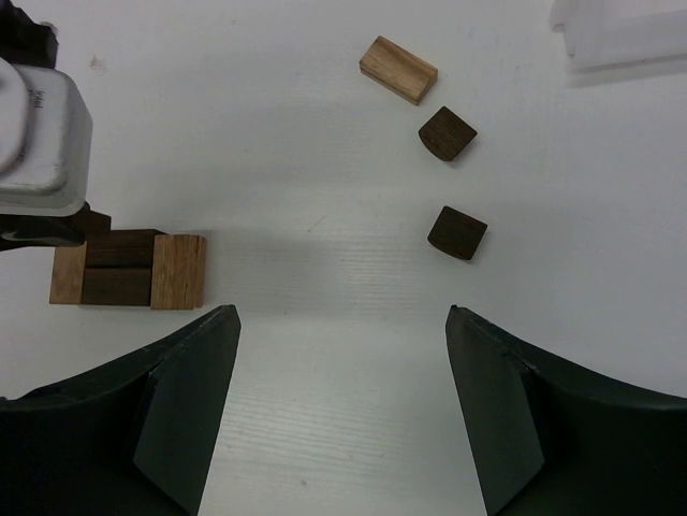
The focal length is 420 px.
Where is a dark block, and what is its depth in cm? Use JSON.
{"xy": [456, 233], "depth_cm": 31.2}
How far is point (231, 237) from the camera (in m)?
0.355
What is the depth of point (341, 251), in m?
0.340
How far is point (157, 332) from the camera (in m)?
0.353
